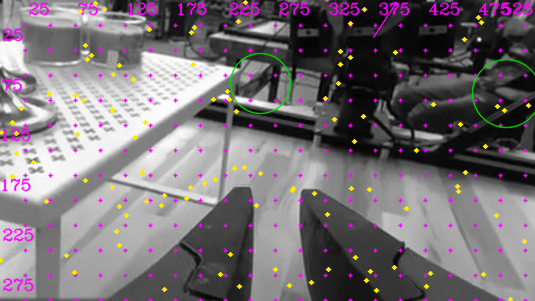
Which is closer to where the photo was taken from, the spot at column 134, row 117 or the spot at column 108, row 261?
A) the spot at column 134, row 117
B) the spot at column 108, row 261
A)
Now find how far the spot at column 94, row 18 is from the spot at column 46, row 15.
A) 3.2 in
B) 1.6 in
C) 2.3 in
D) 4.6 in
B)
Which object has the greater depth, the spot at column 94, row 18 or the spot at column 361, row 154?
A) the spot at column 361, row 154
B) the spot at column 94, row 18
A)
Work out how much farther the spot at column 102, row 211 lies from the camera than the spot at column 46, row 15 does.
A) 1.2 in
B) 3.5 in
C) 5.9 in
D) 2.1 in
B)
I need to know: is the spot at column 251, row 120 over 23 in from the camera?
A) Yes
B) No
A)
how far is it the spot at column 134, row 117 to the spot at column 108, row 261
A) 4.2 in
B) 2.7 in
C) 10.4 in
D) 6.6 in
D)
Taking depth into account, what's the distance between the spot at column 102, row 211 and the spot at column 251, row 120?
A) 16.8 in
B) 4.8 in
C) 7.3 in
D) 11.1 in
A)
